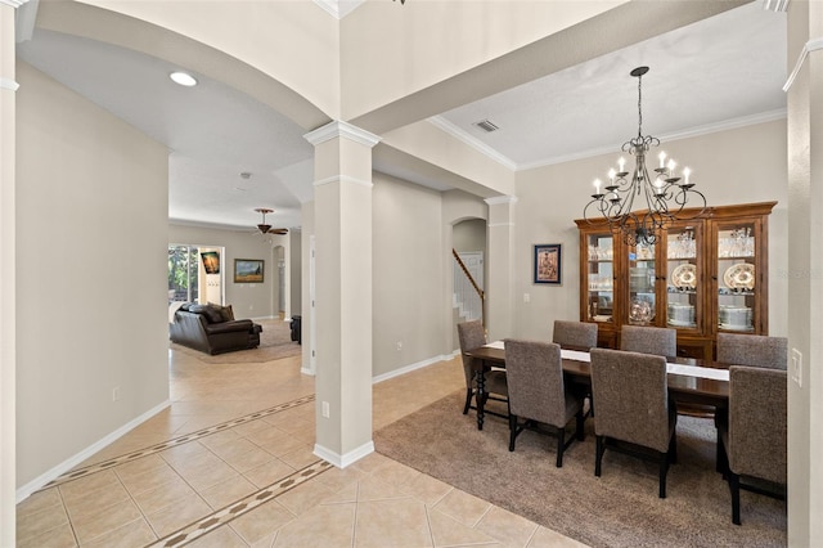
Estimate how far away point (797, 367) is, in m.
1.28
